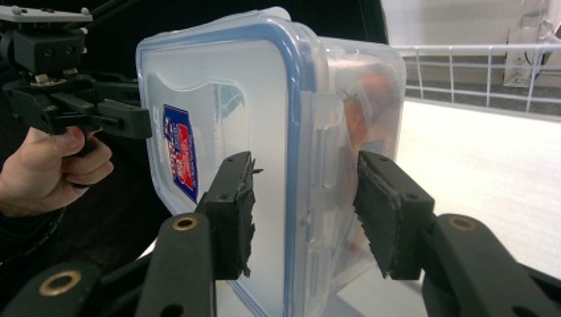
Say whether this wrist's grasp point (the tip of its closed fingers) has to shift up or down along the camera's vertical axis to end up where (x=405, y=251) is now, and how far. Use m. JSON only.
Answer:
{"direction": "down", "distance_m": 0.018}

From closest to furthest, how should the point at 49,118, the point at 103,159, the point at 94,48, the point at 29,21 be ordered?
the point at 49,118
the point at 29,21
the point at 103,159
the point at 94,48

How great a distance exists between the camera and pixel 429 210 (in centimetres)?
7.2

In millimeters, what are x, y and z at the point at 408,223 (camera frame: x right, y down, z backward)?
(32, 17, -73)

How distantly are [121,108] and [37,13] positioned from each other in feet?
0.399

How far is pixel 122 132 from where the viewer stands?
0.221m

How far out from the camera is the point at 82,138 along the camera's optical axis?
25.5 cm

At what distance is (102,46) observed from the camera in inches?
39.59

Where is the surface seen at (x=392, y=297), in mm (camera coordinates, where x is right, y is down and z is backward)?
(128, 159, -326)

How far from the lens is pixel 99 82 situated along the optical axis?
27.2cm

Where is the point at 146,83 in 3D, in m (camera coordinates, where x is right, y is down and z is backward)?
(-0.117, -0.065, -0.250)

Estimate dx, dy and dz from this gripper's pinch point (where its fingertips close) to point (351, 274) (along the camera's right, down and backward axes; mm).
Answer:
(30, 57, -44)

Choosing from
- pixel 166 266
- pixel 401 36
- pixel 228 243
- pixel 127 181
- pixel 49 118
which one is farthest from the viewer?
pixel 401 36

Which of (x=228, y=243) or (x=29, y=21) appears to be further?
(x=29, y=21)

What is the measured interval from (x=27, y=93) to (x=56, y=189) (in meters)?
0.124

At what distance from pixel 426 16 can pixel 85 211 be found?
188.3 centimetres

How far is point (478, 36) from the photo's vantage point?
1.424 m

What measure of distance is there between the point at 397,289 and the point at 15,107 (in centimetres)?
41.1

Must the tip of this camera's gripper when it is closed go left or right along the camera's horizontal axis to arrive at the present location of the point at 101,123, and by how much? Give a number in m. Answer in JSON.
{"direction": "left", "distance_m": 0.145}

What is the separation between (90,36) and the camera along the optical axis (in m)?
0.969

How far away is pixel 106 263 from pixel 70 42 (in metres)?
1.224

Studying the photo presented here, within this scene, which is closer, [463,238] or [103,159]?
[463,238]

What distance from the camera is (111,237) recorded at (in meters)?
1.202

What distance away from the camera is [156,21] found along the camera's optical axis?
1078 millimetres

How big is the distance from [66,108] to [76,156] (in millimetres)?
90

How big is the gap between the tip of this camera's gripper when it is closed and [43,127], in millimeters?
222

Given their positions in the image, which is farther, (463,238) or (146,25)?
(146,25)
